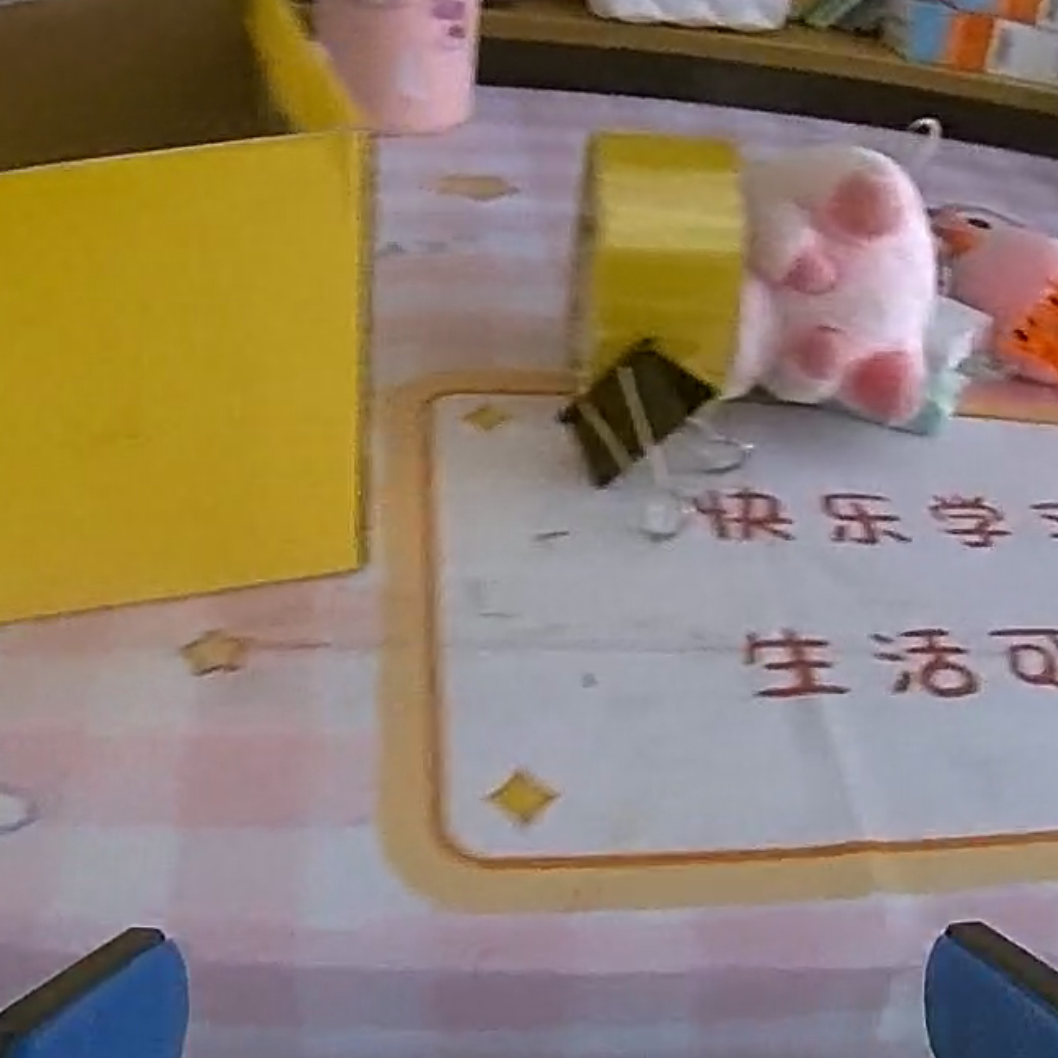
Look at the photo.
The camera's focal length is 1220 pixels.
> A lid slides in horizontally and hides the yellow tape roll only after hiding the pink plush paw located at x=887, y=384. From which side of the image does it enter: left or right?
Right
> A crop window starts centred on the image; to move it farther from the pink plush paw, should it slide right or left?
Left
